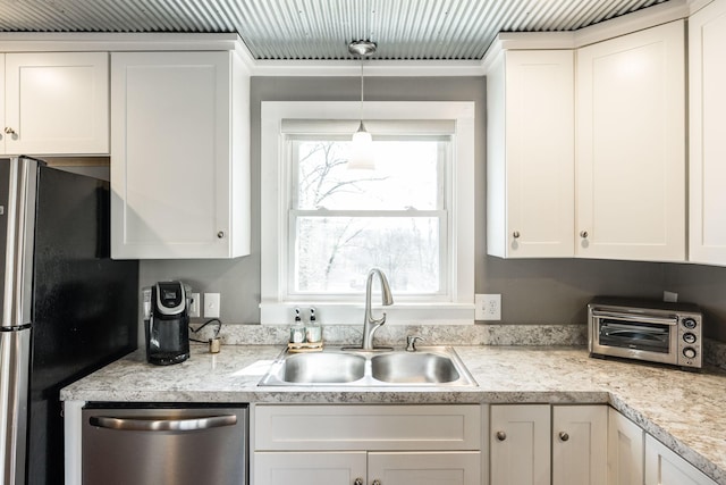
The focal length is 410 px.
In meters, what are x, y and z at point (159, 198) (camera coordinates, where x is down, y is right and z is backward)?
(-0.19, -0.90, -1.79)

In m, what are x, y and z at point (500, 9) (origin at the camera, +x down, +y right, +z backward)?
(-0.93, 0.55, -1.63)

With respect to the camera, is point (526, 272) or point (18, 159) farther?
point (526, 272)

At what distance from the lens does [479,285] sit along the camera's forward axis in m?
2.12

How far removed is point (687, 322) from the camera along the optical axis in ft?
5.39

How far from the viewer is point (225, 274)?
83.3 inches

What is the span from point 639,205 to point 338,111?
4.68 ft

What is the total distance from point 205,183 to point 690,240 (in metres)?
1.97

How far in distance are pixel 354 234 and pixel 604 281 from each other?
1305 mm

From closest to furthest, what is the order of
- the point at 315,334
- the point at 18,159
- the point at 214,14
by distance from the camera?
the point at 18,159 → the point at 214,14 → the point at 315,334

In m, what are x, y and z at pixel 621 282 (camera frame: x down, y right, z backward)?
(0.20, 1.31, -2.07)

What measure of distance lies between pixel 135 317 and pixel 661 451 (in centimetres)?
223

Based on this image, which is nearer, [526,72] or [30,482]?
[30,482]

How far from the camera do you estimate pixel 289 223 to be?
7.14 feet

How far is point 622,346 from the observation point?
178 centimetres

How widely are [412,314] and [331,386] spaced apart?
0.70 metres

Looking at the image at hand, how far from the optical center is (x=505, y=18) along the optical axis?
1.70 m

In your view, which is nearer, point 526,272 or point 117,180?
point 117,180

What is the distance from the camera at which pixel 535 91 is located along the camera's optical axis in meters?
1.80

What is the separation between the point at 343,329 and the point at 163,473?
0.96 m

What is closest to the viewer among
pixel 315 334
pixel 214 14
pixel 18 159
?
pixel 18 159

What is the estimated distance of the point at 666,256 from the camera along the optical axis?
1.60 m

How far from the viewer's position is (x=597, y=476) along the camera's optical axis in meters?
1.46
